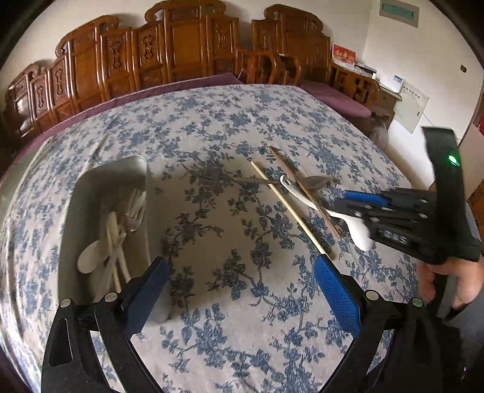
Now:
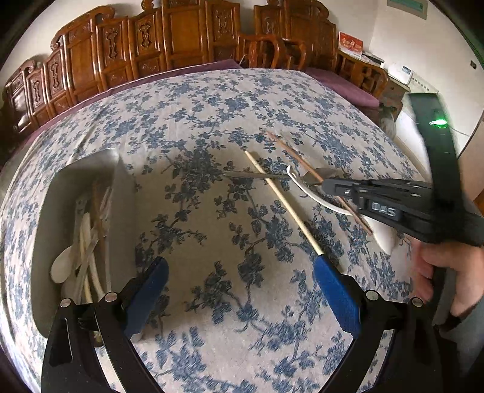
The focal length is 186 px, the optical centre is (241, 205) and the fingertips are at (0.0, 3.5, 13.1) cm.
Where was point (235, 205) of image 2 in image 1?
[245, 205]
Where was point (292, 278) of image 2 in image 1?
[294, 262]
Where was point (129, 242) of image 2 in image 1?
[155, 236]
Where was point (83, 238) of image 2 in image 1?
[110, 233]
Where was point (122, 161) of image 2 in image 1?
[148, 167]
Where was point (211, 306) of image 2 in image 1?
[229, 285]
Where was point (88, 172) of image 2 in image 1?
[113, 176]
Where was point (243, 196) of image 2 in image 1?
[252, 198]
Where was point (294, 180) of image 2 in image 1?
[293, 186]
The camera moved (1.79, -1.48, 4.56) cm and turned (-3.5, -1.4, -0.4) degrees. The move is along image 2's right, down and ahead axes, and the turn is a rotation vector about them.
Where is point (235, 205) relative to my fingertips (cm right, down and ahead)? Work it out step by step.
Same point in image 1: (245, 205)
Lens distortion: small
Corrected for the turn = (245, 205) rotated by (3.5, 1.4, 0.4) degrees = (250, 194)
Shift in x = 250 − 235 = 15 px
Pixels from centre = 250 − 241 = 9 px
Depth = (focal length × move right − pixels from centre × move ahead) ÷ shift = (186 × 1.79 − 9 × 4.56) ÷ 15 = (332.94 − 41.04) ÷ 15 = 291.9 ÷ 15 = 19.5 cm
Right of the camera = (x − centre x) × depth ÷ focal length = (235 − 241) × 19.5 ÷ 186 = -0.6 cm
Down from the camera = (y − centre y) × depth ÷ focal length = (205 − 205) × 19.5 ÷ 186 = 0.0 cm
Offset = (right, down, depth) − fingertips = (-0.6, 0.0, 19.5) − (0.0, 3.5, 13.1) = (-0.6, -3.5, 6.4) cm
Would closing now pinch that exact spot? no
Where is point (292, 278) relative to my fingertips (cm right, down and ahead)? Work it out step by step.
Same point in image 1: (294, 262)
Lens distortion: too large to triangulate
Depth ≈ 16.1 cm
Right of the camera ≈ 4.8 cm
Down from the camera ≈ 6.9 cm
Offset = (right, down, depth) − fingertips = (4.8, 6.9, 16.1) − (0.0, 3.5, 13.1) = (4.8, 3.4, 3.0) cm
Would closing now pinch that exact spot? no
